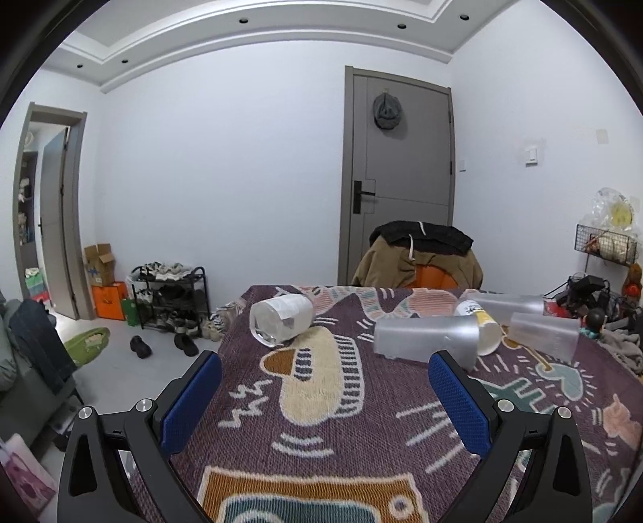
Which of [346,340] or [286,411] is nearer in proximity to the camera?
[286,411]

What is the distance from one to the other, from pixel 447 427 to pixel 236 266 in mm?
1774

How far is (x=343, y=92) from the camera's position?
1.418 m

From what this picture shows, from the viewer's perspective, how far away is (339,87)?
1.405 metres

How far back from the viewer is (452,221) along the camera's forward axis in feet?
5.629

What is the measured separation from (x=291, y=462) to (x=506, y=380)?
0.314 meters

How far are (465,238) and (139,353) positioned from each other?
2077mm

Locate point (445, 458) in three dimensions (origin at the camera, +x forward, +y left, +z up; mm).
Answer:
(173, -118, -174)

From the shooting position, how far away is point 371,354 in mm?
361

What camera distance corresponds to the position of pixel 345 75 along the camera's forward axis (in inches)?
53.83

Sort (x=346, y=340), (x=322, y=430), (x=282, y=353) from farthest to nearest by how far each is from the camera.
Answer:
(x=346, y=340)
(x=282, y=353)
(x=322, y=430)

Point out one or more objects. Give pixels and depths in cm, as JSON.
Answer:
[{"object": "patterned purple tablecloth", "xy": [318, 423], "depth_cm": 22.9}, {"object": "frosted cup", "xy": [426, 338], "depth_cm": 31.5}, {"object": "white label", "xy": [289, 307], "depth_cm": 37.1}]

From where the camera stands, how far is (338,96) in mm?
1431

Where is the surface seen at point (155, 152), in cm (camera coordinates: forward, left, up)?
(145.3, 135.0, 102.2)

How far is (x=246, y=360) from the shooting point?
30.9cm

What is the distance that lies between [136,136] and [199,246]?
1.207m

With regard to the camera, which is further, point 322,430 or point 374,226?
point 374,226

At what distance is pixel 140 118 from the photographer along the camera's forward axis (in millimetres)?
1325
